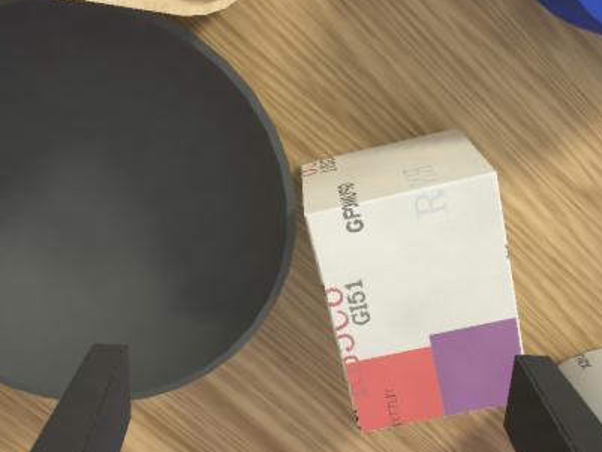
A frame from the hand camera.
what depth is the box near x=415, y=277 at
Roughly 22.8 centimeters from the viewpoint.

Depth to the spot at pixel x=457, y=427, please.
Around 31.7 centimeters.

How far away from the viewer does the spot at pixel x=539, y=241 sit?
Somewhere near 28.3 centimeters.

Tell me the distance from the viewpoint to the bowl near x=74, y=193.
Its depth is about 26.8 centimeters.

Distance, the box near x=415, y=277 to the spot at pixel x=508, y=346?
I'd say 4.1 centimeters.

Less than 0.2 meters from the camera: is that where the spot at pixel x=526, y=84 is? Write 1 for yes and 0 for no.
0

